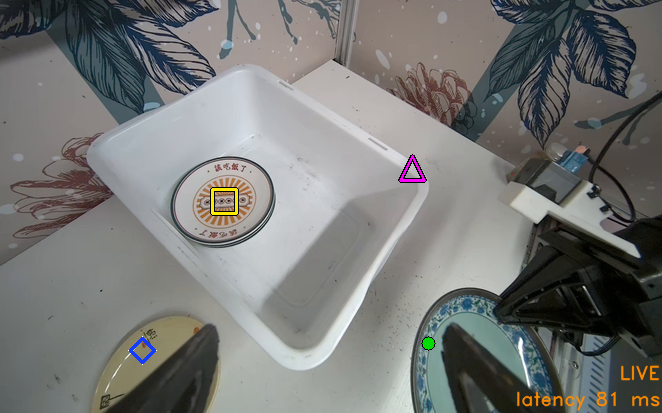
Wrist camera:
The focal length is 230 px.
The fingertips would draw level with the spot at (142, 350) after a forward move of 151 mm.
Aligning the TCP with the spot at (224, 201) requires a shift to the left.
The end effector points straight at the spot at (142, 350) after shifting 266 mm left and 242 mm down.
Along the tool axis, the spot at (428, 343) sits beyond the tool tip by 71 mm.
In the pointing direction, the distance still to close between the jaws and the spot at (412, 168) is 290 mm.
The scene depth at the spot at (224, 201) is 445 mm.
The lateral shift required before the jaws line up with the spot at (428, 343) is 90 mm right.
